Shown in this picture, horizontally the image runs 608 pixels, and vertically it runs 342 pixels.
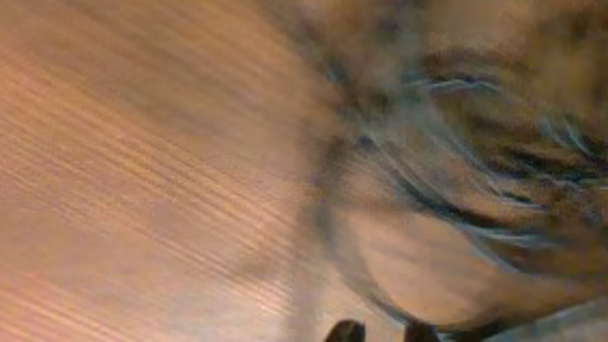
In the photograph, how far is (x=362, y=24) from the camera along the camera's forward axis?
190mm

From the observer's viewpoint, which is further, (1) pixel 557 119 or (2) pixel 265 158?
(1) pixel 557 119

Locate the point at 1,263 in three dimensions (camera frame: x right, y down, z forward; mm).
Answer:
(-72, 22, 182)

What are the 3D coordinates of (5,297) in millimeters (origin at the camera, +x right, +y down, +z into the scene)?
(-72, 31, 185)

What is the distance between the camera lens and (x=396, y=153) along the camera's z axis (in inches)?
8.00

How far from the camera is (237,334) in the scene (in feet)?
0.673

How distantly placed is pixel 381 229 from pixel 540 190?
0.056 metres

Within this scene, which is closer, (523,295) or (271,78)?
(271,78)

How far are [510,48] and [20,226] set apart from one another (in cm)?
14.2

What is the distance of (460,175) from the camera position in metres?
0.211

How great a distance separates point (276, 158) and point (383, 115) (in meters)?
0.033

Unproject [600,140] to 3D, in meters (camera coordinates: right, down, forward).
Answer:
(0.099, -0.010, 0.222)

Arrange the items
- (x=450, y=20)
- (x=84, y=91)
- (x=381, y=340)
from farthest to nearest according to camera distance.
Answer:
(x=381, y=340) > (x=450, y=20) > (x=84, y=91)

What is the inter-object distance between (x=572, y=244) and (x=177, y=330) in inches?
5.11

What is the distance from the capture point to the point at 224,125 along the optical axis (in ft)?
0.614

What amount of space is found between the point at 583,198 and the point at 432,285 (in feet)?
0.196

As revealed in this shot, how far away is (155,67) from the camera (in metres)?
0.179

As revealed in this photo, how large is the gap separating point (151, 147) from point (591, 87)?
13.7 centimetres

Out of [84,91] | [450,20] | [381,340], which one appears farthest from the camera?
[381,340]

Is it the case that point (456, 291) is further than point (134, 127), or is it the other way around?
point (456, 291)

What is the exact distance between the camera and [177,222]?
19.1 cm

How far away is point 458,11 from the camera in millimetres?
196

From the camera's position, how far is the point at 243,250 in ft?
0.651
